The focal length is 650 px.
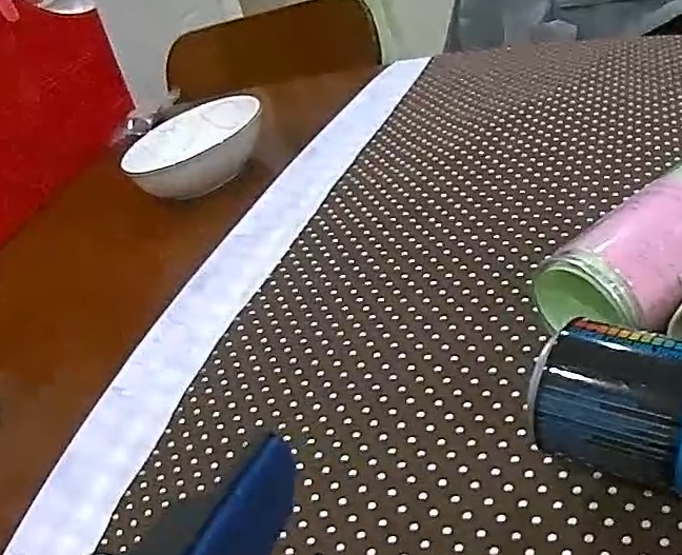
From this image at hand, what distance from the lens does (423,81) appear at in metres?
0.765

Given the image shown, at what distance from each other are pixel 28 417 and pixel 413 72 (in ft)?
1.983

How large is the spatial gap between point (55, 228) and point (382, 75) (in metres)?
0.471

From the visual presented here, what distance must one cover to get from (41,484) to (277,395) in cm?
19.2

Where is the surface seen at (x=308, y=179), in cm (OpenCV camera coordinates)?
(-3.3, -9.4, 62.9)

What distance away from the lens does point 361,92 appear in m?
0.788

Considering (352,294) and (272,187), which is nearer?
(352,294)

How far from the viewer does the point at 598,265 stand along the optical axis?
11.64 inches

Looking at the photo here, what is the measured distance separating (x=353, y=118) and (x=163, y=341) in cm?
35.7

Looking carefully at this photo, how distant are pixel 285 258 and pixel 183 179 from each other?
20.0cm

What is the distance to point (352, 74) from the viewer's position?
874mm

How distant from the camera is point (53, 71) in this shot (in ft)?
2.876

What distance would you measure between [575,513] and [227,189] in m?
0.514

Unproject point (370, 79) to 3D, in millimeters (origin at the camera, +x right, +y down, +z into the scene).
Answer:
(32, -261, 837)

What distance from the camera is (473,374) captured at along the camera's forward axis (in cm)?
36.0

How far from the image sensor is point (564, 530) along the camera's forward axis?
26.2 centimetres

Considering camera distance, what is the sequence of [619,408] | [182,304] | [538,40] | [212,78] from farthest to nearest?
[212,78]
[538,40]
[182,304]
[619,408]

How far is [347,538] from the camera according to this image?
30.1 centimetres

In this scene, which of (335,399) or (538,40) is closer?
(335,399)

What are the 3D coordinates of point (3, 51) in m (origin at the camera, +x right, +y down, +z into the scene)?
(-0.498, -0.298, 0.788)

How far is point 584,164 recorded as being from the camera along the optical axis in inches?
19.74

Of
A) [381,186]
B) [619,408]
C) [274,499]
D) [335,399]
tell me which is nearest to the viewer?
[274,499]

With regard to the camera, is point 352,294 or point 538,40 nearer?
point 352,294
